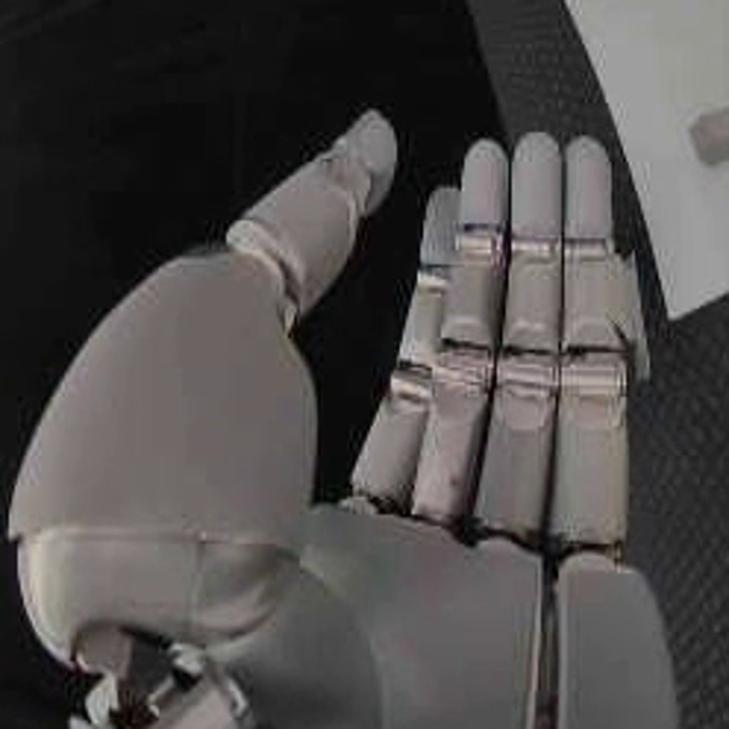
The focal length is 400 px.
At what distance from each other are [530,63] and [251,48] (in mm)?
663

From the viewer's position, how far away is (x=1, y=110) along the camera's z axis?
807 millimetres

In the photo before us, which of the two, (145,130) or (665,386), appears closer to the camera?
(665,386)

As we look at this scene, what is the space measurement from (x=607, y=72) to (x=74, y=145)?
107.1 cm

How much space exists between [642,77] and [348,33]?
2.287 ft

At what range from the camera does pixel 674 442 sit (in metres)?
0.185

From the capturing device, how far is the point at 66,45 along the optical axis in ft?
2.746

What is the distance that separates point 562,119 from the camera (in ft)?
0.825

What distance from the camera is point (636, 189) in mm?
187

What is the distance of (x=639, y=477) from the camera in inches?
8.67

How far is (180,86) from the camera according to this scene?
0.760 meters

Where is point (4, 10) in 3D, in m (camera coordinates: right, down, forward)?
(-1.437, -1.074, 0.917)

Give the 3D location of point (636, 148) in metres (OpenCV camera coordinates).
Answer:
(0.151, -0.087, 0.179)

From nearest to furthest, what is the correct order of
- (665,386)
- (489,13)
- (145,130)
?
1. (665,386)
2. (489,13)
3. (145,130)

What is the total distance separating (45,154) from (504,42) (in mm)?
1065

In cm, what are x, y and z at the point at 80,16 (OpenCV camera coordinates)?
(-88.8, -84.7, 85.6)

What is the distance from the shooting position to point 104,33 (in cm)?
82.9

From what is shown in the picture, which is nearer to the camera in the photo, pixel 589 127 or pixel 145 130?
pixel 589 127

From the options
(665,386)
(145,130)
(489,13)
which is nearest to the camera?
(665,386)

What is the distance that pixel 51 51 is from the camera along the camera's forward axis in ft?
2.754

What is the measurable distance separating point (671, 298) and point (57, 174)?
1.116 metres

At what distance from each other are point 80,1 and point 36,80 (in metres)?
0.282

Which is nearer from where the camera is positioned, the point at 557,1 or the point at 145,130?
the point at 557,1
